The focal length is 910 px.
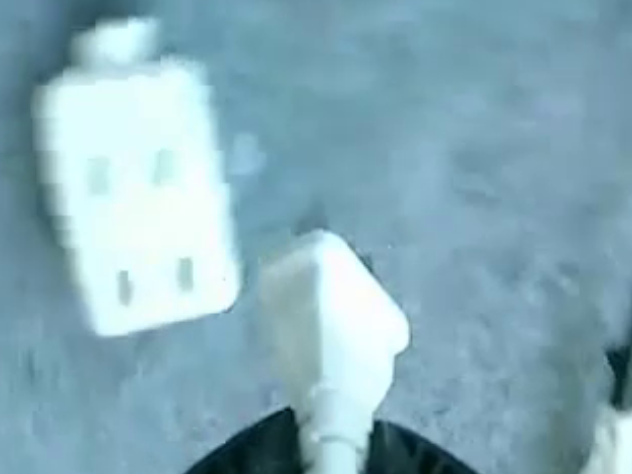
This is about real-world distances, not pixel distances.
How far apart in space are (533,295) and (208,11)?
9.5 cm

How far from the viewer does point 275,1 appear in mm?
189

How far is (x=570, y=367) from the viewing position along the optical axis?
8.48 inches

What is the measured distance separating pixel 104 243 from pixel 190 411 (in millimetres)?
50

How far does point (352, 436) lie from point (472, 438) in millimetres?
103

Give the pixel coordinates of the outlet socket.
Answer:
(135, 180)

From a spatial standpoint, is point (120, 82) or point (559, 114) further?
point (559, 114)

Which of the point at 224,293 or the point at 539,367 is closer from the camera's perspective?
the point at 224,293

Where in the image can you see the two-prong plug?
[328,326]

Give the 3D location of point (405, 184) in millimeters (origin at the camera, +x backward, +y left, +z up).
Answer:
(-201, -20, 12)

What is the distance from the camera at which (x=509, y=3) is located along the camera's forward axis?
0.19 metres

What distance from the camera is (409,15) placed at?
192 millimetres

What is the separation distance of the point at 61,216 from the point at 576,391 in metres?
0.12

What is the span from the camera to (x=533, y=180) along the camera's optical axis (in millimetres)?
203

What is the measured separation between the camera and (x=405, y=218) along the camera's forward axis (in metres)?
0.20

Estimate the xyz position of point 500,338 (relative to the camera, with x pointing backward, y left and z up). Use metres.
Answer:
(-0.212, -0.044, -0.024)

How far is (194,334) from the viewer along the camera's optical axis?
207 mm

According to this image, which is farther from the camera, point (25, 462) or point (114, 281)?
point (25, 462)

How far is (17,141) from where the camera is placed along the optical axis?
194 mm
